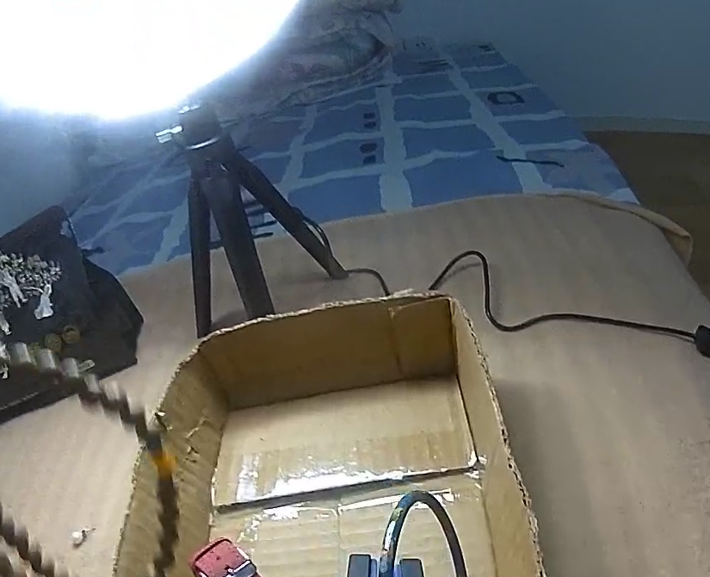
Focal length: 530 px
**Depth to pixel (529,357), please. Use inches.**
13.3

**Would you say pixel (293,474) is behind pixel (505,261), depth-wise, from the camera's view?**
Nope.

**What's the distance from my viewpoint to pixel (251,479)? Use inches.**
11.6

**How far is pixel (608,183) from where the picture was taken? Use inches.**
21.6

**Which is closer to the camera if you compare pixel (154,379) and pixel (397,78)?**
pixel (154,379)

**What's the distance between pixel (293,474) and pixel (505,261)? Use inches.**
10.0

